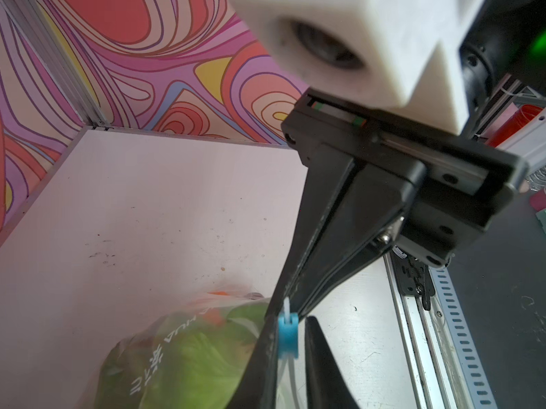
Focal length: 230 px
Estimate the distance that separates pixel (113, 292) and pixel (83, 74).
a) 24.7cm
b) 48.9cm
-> b
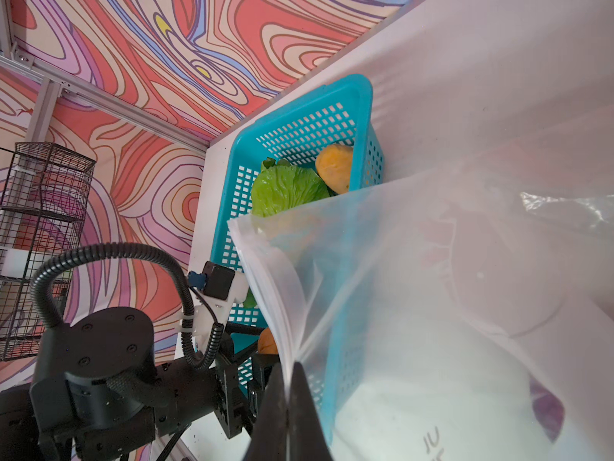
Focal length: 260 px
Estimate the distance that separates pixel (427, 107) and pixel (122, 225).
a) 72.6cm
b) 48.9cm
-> a
